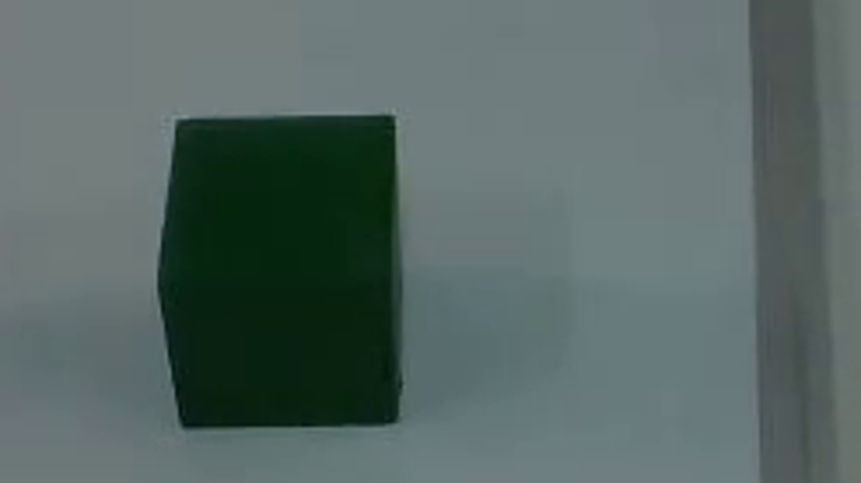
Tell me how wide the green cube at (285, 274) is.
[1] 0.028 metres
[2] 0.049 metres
2
